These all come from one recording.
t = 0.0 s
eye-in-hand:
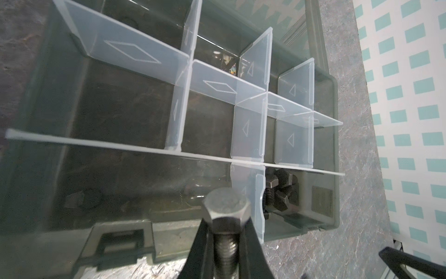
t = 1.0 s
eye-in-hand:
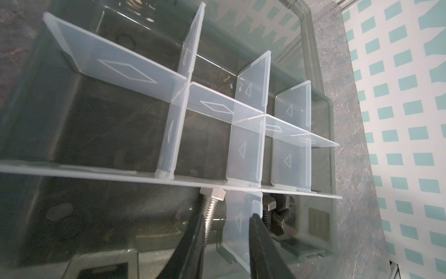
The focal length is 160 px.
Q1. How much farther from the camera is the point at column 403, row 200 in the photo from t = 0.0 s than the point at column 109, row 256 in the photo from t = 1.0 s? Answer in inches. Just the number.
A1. 12.6

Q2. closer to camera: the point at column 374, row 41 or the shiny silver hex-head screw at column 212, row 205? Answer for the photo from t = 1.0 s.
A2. shiny silver hex-head screw at column 212, row 205

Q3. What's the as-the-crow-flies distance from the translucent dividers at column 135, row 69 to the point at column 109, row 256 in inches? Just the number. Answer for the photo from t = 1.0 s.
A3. 5.0

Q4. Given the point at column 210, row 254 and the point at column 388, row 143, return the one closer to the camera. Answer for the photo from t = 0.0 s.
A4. point at column 210, row 254

